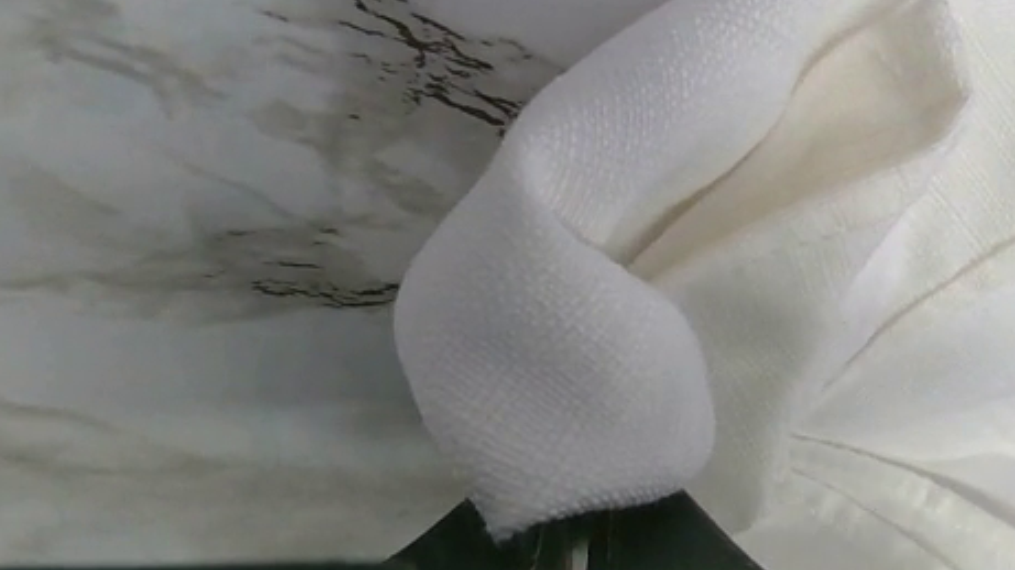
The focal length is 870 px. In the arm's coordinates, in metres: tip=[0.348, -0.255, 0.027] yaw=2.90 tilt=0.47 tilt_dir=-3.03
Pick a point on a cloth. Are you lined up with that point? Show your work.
Cloth: at (879, 254)
Going straight down, the gripper lands at: (580, 391)
Offset right in the picture ≈ 0.055 m
Offset up in the picture ≈ 0.019 m
Picture right, in the arm's axes = (cos(yaw), sin(yaw)) = (cos(2.90), sin(2.90)) = (-0.971, 0.239)
Picture up, in the arm's axes = (-sin(yaw), cos(yaw)) = (-0.239, -0.971)
Move = offset right · picture right + offset up · picture up = 0.055 · (-0.971, 0.239) + 0.019 · (-0.239, -0.971) = (-0.058, -0.005) m
New position = tip + move = (0.348, -0.255) + (-0.058, -0.005) = (0.290, -0.260) m
Length of the move = √((-0.058)² + (-0.005)²) = 0.058 m
Lined up (within 0.02 m)? 0.058 ≥ 0.02, so no
